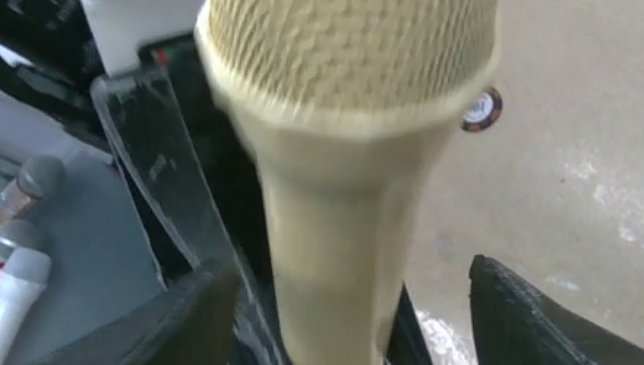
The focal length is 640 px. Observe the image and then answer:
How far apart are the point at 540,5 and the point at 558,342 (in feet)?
1.490

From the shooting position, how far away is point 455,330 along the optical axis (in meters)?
0.430

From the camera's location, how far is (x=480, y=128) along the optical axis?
48.4 cm

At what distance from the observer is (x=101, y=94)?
18.5 cm

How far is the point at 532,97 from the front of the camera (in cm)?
46.8

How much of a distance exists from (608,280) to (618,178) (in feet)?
0.228

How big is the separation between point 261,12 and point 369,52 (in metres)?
0.017

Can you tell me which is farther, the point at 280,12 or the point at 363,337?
the point at 363,337

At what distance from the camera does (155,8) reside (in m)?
0.201

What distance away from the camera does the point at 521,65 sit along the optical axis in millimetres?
485

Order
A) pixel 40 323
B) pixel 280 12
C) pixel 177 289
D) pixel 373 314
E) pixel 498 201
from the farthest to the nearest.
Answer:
pixel 40 323 > pixel 498 201 > pixel 373 314 > pixel 177 289 > pixel 280 12

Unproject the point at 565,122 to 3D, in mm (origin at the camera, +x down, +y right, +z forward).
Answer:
(-43, 174, 444)

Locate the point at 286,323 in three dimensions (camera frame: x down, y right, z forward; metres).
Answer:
(0.037, -0.009, 0.166)

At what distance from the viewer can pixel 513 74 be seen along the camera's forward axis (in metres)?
0.486

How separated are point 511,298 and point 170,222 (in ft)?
0.350

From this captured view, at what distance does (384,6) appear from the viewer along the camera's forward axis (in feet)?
0.299

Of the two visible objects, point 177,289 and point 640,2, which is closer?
point 177,289

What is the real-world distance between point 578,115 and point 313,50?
15.36 inches

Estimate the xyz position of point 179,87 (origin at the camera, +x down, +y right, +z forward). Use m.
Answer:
(-0.028, -0.042, 0.192)

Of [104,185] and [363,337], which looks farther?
[104,185]

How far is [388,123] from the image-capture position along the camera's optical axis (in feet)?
0.330

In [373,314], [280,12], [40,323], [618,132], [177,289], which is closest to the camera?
[280,12]

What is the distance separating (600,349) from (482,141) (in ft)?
1.307
